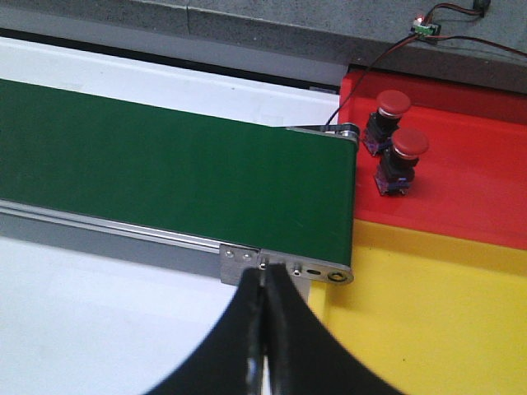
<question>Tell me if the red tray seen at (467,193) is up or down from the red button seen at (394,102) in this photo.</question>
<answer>down</answer>
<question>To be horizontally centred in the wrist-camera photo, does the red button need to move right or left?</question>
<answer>left</answer>
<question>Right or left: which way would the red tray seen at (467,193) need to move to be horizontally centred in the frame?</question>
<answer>left</answer>
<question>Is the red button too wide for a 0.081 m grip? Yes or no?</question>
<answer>no</answer>
